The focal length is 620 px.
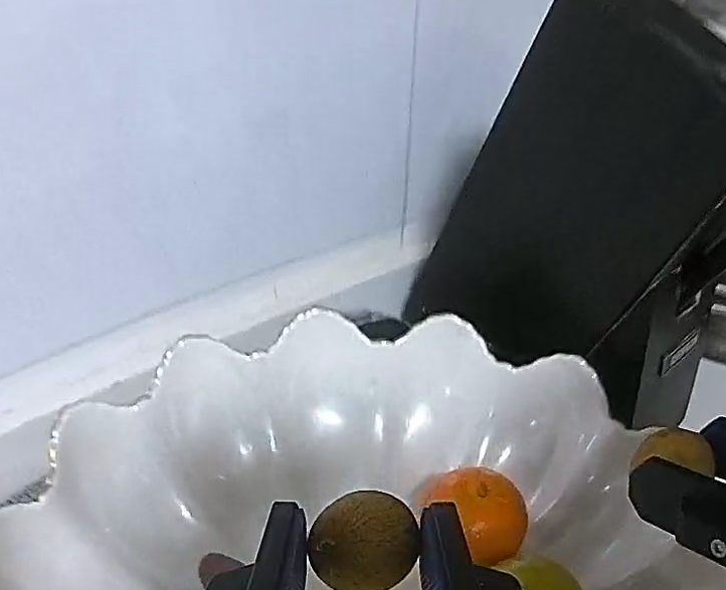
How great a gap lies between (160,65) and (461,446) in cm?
22.1

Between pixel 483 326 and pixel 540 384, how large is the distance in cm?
6.2

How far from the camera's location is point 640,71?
0.698ft

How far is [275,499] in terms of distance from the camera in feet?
0.884

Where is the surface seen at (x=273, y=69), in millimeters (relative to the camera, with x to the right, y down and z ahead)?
(-43, -111, 287)

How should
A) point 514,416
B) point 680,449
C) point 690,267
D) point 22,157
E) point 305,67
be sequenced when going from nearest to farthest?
point 680,449, point 22,157, point 690,267, point 514,416, point 305,67

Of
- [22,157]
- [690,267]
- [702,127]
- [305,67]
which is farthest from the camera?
[305,67]

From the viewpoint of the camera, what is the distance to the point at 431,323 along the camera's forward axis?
29.3 cm

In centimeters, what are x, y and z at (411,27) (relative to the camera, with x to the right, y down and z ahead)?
(2.7, -15.1, 32.5)

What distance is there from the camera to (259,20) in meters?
0.268

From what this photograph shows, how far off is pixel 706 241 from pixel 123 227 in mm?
256

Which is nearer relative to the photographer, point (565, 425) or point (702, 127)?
point (702, 127)

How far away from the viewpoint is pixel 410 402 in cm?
28.7

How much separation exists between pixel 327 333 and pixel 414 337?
0.136ft

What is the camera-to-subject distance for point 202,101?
271 mm

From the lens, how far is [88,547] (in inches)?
8.41

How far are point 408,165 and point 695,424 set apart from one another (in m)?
0.240

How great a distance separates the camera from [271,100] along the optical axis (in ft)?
0.969

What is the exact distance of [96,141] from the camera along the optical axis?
9.71 inches

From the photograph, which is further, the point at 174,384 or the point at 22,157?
the point at 174,384

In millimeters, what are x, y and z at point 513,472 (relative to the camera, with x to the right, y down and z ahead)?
(69, 81, 270)

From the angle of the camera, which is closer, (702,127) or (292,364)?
(702,127)
